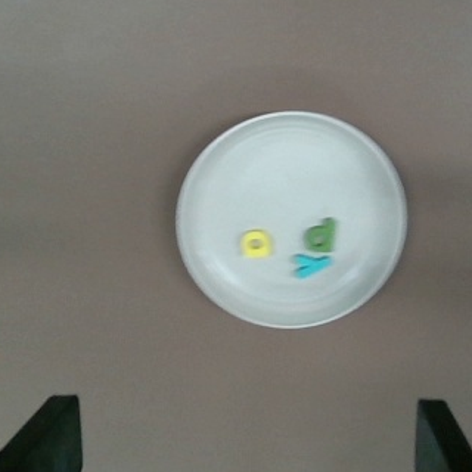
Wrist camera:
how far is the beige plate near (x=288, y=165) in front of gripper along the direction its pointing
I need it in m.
0.352
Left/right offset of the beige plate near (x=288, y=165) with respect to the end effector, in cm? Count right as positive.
+1.1
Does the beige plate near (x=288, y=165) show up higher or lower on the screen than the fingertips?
higher
